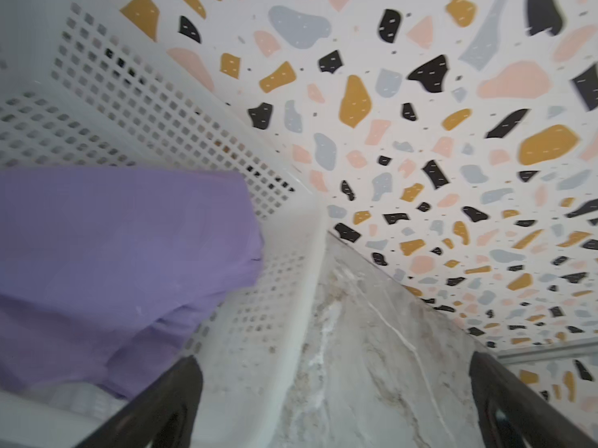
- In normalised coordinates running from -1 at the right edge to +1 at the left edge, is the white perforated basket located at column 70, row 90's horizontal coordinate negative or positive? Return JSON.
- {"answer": "positive"}
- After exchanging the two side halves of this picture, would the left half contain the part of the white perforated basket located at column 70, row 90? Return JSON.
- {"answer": "no"}
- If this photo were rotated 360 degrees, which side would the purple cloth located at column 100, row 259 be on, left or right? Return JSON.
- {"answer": "left"}
